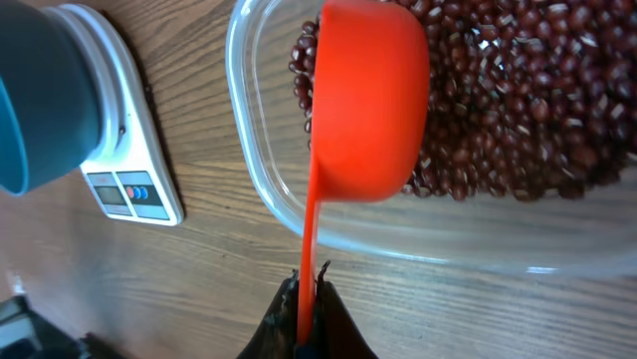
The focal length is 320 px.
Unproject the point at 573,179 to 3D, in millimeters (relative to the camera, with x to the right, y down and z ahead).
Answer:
(92, 0, 115)

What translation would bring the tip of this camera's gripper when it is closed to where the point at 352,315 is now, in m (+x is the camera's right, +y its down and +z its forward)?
(0.029, 0.072, 0.155)

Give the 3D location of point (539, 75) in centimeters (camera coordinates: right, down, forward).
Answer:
(8.7, -4.0, 12.5)

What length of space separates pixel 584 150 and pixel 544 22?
0.050m

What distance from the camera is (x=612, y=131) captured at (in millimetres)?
107

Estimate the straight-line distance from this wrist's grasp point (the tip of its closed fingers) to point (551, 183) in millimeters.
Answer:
97

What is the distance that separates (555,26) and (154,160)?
11.94 inches

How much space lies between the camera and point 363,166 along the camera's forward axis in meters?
0.093

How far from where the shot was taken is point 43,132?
235mm

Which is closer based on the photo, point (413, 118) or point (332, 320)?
point (332, 320)

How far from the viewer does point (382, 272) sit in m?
0.222

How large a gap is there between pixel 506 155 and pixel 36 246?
0.885m

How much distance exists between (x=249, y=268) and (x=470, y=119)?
23.3 cm

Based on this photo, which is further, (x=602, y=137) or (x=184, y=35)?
(x=184, y=35)

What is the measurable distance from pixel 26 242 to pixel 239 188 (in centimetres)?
73.8

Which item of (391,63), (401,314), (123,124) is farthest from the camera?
(123,124)

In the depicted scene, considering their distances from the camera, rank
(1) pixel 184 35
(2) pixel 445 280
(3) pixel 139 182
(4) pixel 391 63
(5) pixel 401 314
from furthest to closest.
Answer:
(3) pixel 139 182 > (1) pixel 184 35 > (5) pixel 401 314 > (2) pixel 445 280 > (4) pixel 391 63

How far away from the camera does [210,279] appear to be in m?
0.344

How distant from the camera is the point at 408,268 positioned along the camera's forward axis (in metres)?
0.210

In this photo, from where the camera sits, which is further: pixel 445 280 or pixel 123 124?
pixel 123 124

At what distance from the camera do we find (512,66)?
132 millimetres

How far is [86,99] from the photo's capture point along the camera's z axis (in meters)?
0.262

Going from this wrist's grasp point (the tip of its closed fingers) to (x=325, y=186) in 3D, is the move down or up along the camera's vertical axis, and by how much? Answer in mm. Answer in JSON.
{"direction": "up", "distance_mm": 32}

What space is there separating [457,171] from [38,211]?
743 millimetres

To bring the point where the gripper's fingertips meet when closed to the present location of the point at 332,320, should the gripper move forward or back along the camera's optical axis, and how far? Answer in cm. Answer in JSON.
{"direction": "back", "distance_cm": 2.7}

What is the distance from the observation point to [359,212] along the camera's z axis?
0.218 m

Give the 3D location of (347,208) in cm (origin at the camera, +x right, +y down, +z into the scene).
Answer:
(2.2, 2.1, 22.1)
